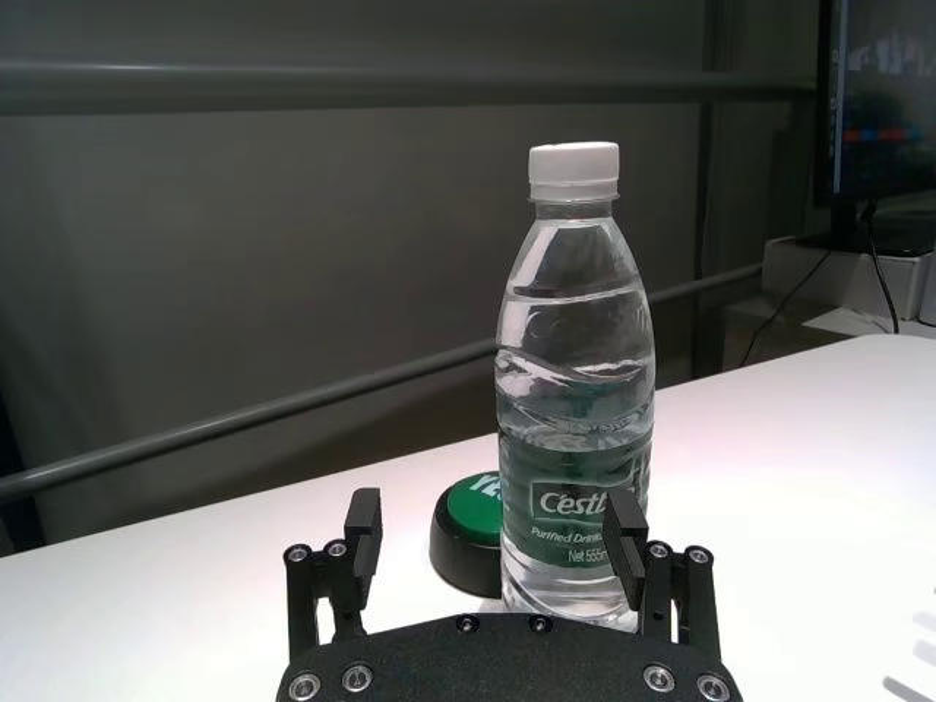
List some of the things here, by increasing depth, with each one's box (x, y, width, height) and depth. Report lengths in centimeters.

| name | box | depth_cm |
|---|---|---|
| clear plastic water bottle | [496, 142, 159, 487] | 20.7 |
| green and black button | [430, 472, 72, 126] | 31.7 |
| black computer monitor | [813, 0, 123, 249] | 84.4 |
| white box | [762, 237, 171, 82] | 97.9 |

